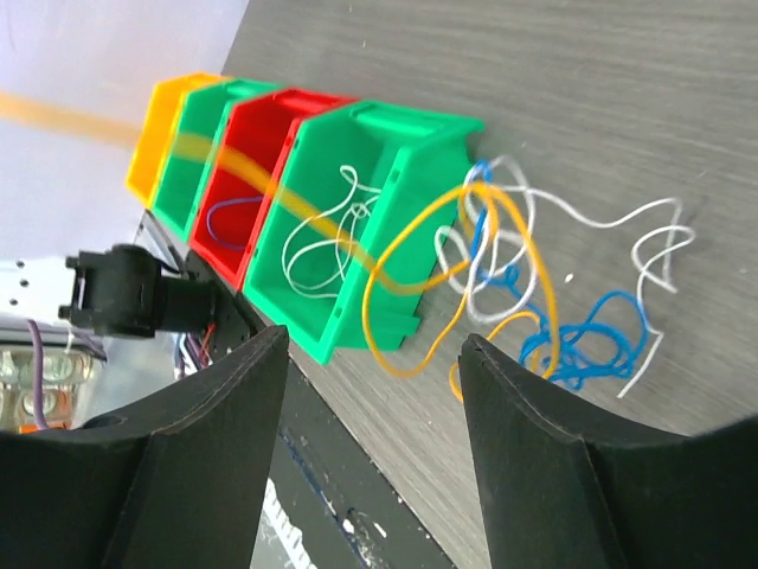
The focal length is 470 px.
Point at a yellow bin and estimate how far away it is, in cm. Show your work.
Location: (169, 94)
Opposite edges: (129, 188), (194, 73)
Span in the image = sqrt((194 - 129)^2 + (188 - 73)^2) = 132 px
Real span ≈ 17.2 cm
Distance = focal length * real span / span in the image = 470 * 17.2 / 132 = 61.2 cm
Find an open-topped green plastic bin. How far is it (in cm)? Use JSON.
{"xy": [404, 151], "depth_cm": 26.8}
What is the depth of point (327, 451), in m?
0.38
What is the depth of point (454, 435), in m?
0.30
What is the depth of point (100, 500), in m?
0.06
